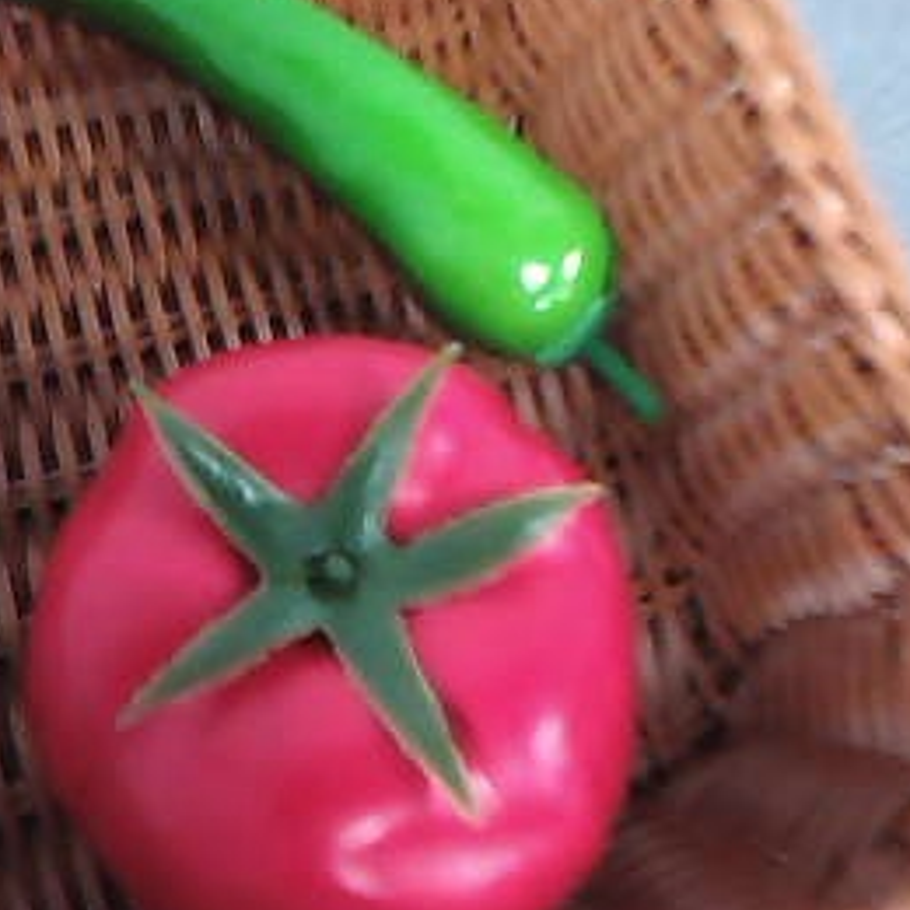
What's the length of the vector from the green pepper at column 505, row 246 to the tomato at column 250, row 747?
9.2 cm

